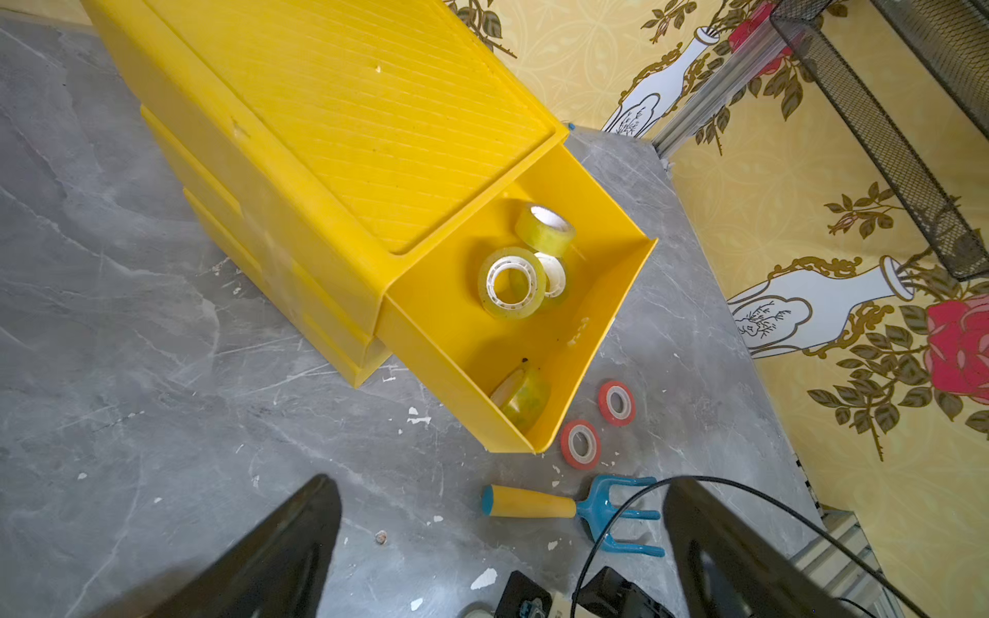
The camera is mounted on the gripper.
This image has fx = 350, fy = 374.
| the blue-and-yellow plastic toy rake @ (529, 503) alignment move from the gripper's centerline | 3.2 centimetres to the right; 23.8 centimetres down |
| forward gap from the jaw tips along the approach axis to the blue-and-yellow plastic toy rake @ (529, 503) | 16.0 centimetres |
